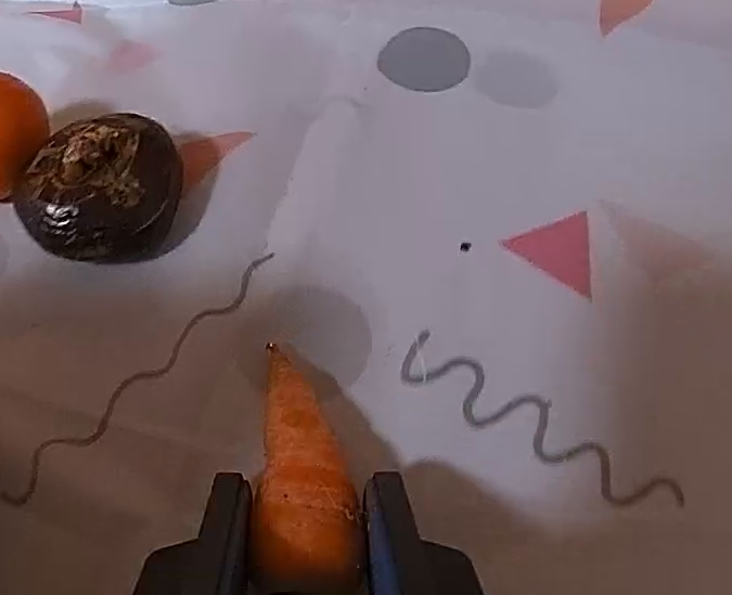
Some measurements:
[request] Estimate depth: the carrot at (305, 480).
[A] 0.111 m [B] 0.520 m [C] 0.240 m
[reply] [A] 0.111 m
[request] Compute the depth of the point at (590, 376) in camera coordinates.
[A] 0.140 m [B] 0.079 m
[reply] [A] 0.140 m
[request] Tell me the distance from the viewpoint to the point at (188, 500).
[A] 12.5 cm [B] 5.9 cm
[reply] [A] 12.5 cm
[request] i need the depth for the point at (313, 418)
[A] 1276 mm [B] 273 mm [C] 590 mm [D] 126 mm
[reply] [D] 126 mm
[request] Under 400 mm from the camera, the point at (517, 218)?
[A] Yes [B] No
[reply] [A] Yes
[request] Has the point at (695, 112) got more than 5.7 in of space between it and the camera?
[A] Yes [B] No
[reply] [A] Yes
